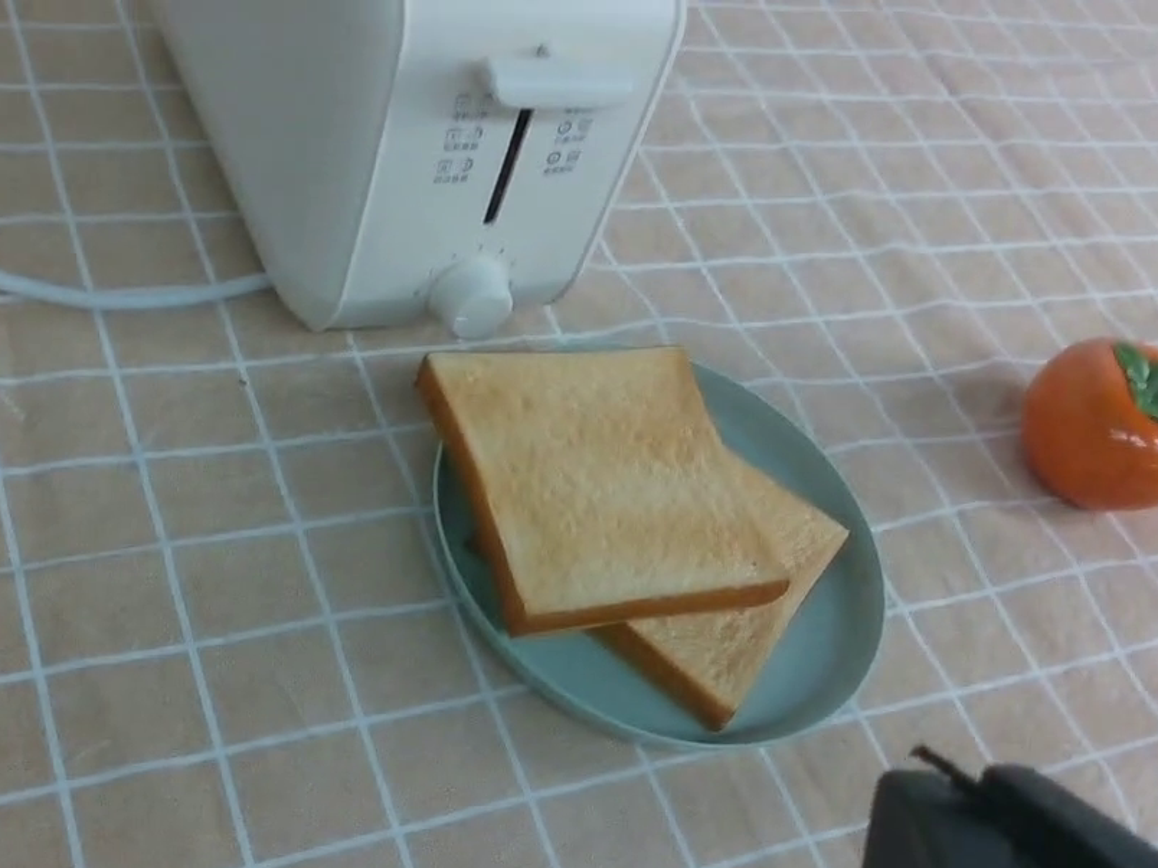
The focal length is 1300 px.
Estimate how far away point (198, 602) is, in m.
0.432
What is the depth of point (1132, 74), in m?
0.931
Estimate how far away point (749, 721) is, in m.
0.464
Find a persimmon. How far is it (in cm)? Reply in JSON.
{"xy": [1119, 412], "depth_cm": 55.4}
